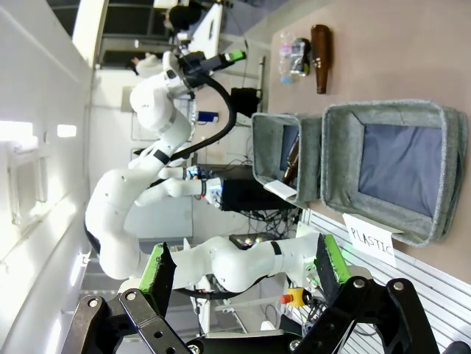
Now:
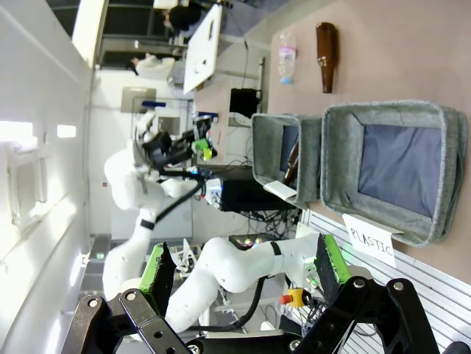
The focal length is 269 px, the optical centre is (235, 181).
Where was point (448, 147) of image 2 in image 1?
[449, 146]
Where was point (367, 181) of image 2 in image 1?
[367, 181]
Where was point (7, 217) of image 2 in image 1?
[7, 216]
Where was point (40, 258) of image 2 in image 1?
[40, 258]
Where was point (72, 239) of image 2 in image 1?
[72, 238]
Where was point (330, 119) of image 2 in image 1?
[330, 118]
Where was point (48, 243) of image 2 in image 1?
[49, 243]
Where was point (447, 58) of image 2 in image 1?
[448, 57]
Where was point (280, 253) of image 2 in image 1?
[280, 252]
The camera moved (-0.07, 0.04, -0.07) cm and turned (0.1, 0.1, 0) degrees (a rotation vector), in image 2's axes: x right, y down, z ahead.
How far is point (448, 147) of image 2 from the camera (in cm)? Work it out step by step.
Match in image 1: (449, 146)
Lens distortion: too large to triangulate
Depth by eye ≈ 29.0 cm
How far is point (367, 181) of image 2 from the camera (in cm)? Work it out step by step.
Match in image 1: (367, 181)
Lens distortion: too large to triangulate
Depth by eye ≈ 53.8 cm
